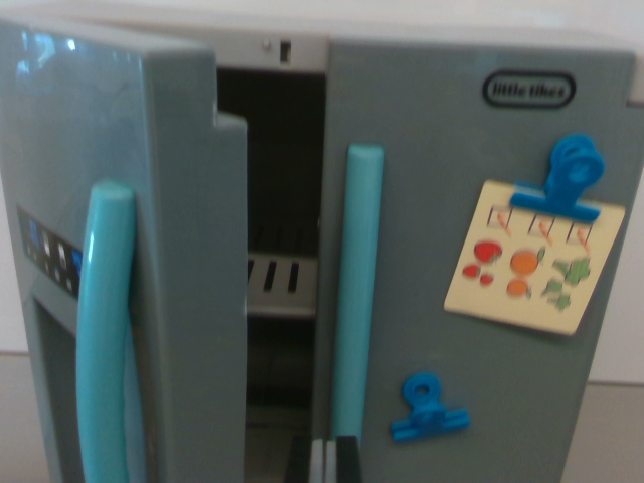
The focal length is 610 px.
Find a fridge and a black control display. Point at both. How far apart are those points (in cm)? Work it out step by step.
Fridge: at (243, 190), depth ≈ 26.8 cm
Black control display: at (52, 254), depth ≈ 30.6 cm
Difference across the image ≈ 10.3 cm
Depth difference = 30.6 − 26.8 = 3.8 cm
Total distance = √(difference across the image² + depth difference²) = √(10.3² + 3.8²) = 11.0 cm
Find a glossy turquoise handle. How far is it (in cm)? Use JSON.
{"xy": [104, 336], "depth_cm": 24.5}
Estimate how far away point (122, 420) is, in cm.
26.2
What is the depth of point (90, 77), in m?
0.247
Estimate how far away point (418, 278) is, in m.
0.356
